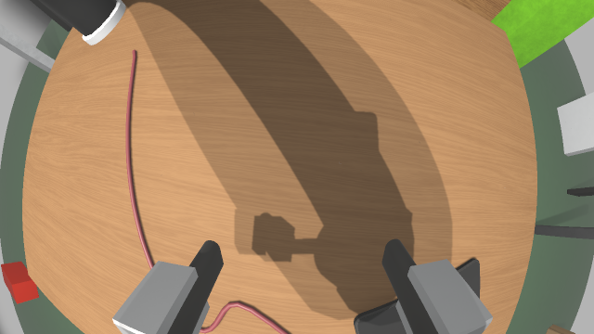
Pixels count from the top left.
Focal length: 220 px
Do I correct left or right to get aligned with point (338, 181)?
Right.
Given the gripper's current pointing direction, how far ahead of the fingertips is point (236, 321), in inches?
I'd say 0.9 inches.
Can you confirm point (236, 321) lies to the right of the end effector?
no
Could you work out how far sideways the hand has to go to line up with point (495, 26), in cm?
32.8 centimeters to the right, approximately.
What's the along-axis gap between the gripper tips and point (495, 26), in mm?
About 171 millimeters.
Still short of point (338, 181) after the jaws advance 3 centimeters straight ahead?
yes
